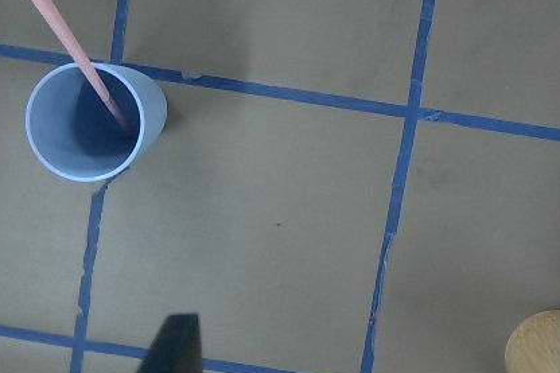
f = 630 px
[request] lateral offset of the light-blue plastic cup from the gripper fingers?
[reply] left 20.3 centimetres
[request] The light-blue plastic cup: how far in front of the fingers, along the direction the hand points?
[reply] ~30.2 centimetres
